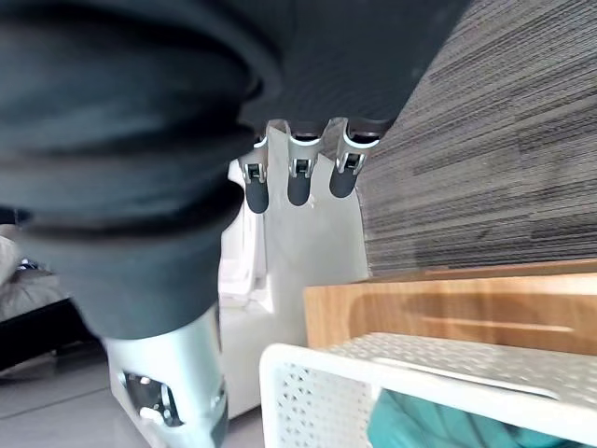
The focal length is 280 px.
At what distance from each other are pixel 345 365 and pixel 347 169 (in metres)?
0.181

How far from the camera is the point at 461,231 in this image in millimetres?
650

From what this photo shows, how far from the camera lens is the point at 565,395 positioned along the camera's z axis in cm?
16.3

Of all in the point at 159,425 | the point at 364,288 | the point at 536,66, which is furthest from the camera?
the point at 536,66

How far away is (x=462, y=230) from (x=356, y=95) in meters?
0.696

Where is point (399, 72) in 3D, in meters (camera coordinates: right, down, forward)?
(0.024, -0.036, 0.063)

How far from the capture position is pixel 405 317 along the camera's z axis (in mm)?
348

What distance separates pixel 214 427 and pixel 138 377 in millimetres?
31

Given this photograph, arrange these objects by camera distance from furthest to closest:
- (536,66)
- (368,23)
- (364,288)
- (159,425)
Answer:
1. (536,66)
2. (364,288)
3. (159,425)
4. (368,23)

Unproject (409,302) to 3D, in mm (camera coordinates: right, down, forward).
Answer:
(144, 84, 344)

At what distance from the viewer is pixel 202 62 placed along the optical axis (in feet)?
0.138

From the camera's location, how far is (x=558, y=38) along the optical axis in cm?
49.9

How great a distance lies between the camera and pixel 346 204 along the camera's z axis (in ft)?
2.641

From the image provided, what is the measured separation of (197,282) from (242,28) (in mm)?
51

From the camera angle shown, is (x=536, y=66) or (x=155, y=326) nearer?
(x=155, y=326)

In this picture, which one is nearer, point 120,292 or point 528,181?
point 120,292

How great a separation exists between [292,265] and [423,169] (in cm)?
42.0

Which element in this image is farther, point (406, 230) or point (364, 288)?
point (406, 230)

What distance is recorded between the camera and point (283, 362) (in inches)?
11.86

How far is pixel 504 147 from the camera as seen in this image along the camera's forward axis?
1.893ft

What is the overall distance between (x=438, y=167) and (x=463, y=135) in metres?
0.082

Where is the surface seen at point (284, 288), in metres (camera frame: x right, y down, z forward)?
(-0.013, 0.110, 0.567)

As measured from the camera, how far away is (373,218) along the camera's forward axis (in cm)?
83.9
